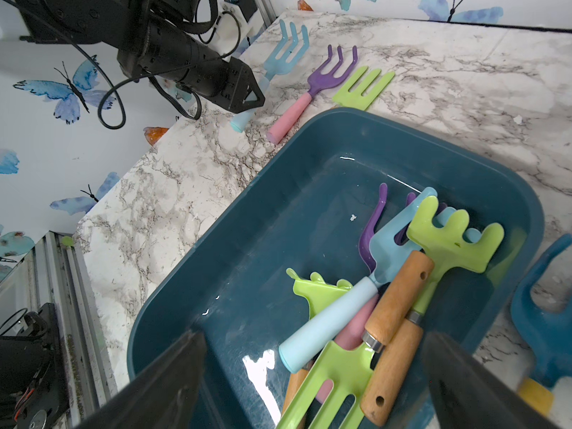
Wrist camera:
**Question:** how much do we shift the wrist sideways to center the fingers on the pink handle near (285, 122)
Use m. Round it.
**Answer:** Close to 0.04 m to the left.

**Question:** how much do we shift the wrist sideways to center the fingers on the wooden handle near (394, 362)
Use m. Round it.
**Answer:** Close to 0.07 m to the right.

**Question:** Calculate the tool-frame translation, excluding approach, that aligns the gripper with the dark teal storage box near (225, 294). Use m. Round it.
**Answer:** It's 0.11 m to the left and 0.14 m down in the gripper's frame.

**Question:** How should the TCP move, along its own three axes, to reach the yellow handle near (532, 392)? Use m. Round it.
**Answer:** Measured from the fingertips in the end effector's frame, the yellow handle near (532, 392) lies 0.16 m to the right, 0.10 m down and 0.04 m forward.

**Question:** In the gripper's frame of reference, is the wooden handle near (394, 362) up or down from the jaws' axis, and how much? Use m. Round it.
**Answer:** The gripper's vertical error to the wooden handle near (394, 362), expressed in its own frame, is 0.10 m down.

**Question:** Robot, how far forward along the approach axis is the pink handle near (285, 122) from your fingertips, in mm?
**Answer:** I'd say 357 mm.

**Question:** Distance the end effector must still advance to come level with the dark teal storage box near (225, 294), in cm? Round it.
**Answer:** I'd say 17 cm.

